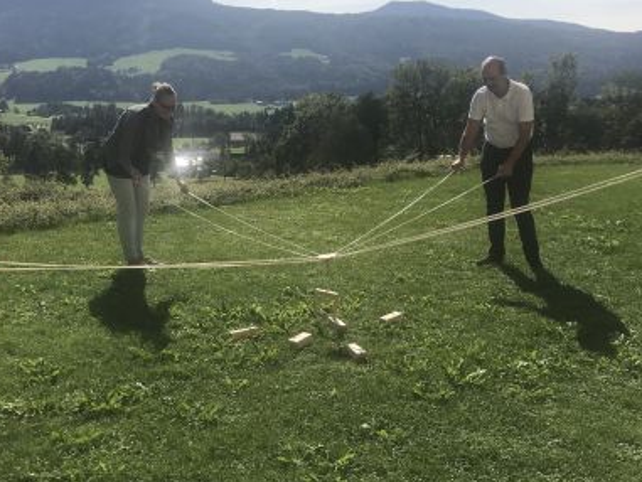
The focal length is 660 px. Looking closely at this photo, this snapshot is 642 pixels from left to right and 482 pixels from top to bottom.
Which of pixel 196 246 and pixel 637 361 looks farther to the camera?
pixel 196 246

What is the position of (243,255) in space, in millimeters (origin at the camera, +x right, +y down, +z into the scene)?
(-1296, 238, 10937)

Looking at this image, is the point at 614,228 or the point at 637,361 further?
the point at 614,228

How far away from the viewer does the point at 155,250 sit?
36.8 ft

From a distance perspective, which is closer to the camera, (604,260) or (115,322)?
(115,322)

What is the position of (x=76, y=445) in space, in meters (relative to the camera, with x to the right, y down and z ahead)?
(-2.02, 1.69, 5.39)

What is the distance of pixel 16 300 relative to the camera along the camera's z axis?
8.62 meters

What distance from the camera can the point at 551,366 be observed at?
22.1 feet

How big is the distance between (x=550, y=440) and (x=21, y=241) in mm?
9840

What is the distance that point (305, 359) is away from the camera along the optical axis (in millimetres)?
6925

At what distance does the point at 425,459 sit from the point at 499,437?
2.37ft

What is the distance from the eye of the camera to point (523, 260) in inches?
405

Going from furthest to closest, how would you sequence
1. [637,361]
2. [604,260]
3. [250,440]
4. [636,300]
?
[604,260] → [636,300] → [637,361] → [250,440]

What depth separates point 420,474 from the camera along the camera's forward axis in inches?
199

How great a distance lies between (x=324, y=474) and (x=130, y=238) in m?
5.77

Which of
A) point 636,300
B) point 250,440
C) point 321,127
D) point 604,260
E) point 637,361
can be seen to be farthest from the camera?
point 321,127

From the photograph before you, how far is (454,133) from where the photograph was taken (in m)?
68.2

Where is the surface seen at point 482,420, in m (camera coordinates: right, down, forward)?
(1.40, 1.56, 5.77)

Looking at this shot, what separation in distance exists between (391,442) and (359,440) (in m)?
0.27

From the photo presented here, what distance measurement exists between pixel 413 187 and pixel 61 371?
11679 mm

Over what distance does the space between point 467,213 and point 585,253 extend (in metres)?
3.45

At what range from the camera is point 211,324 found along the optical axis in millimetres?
7831

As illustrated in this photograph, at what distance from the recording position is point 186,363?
6.82 meters
